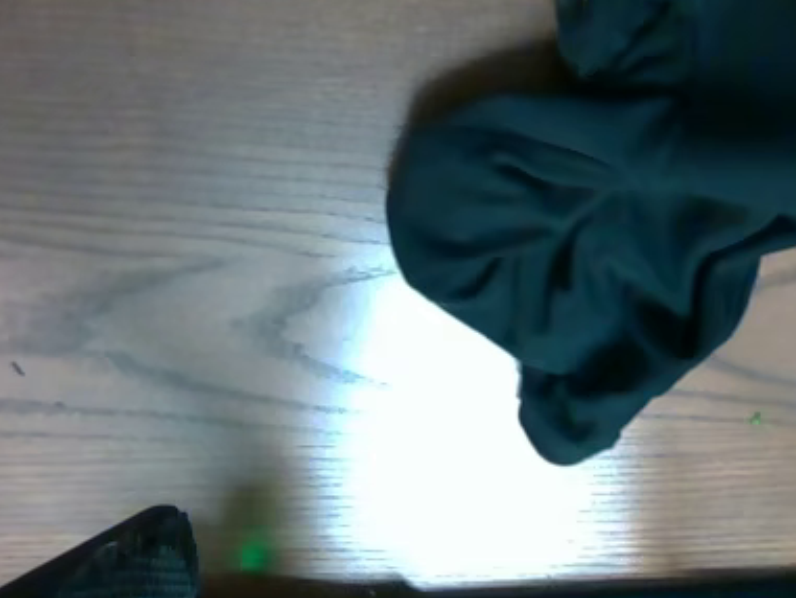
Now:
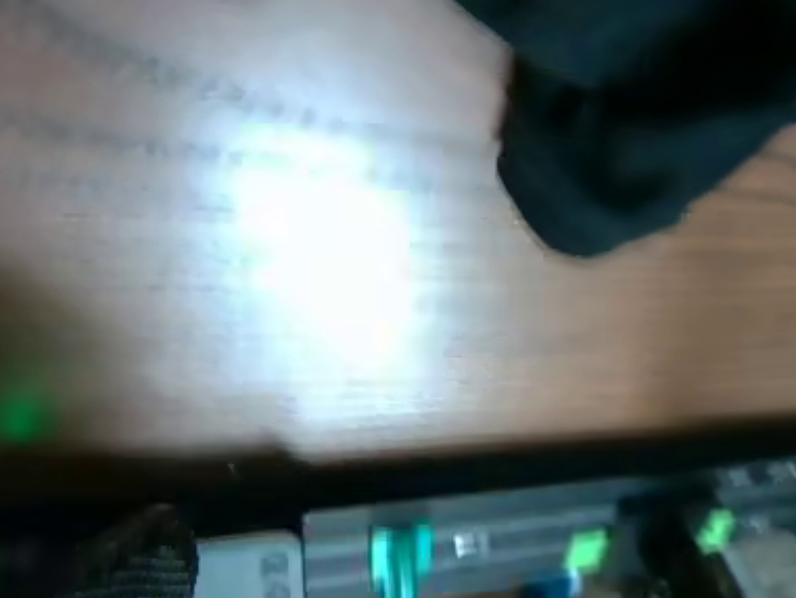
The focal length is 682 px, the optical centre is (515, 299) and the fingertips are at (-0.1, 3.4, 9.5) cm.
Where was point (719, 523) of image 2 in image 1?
out of view
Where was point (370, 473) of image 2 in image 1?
out of view
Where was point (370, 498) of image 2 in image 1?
out of view
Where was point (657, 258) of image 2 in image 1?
[631, 459]
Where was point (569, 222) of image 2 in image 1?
[551, 447]
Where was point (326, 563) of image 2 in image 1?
out of view
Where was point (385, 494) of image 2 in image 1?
out of view
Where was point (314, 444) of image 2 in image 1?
[423, 581]
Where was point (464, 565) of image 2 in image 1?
out of view
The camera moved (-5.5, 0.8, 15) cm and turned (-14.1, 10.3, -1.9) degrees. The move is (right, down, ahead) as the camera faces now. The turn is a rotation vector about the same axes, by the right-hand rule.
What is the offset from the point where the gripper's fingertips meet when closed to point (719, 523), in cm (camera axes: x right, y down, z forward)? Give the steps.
In image 1: out of view, so can't triangulate
Estimated depth ≈ 30.8 cm
Right of the camera = (x − centre x) × depth ÷ focal length = (719 − 515) × 30.8 ÷ 682 = 9.2 cm
Down from the camera = (y − centre y) × depth ÷ focal length = (523 − 299) × 30.8 ÷ 682 = 10.1 cm
From the fingertips = (right, down, depth) − fingertips = (9.2, 10.1, 30.8) − (-0.1, 3.4, 9.5) = (9.3, 6.7, 21.3) cm
Would the fingertips close on that exact spot? no
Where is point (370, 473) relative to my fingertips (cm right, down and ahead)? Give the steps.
In image 1: out of view, so can't triangulate
Estimated depth ≈ 25.4 cm
Right of the camera = (x − centre x) × depth ÷ focal length = (370 − 515) × 25.4 ÷ 682 = -5.4 cm
Down from the camera = (y − centre y) × depth ÷ focal length = (473 − 299) × 25.4 ÷ 682 = 6.5 cm
From the fingertips = (right, down, depth) − fingertips = (-5.4, 6.5, 25.4) − (-0.1, 3.4, 9.5) = (-5.3, 3.1, 15.9) cm
Would the fingertips close on that exact spot? no
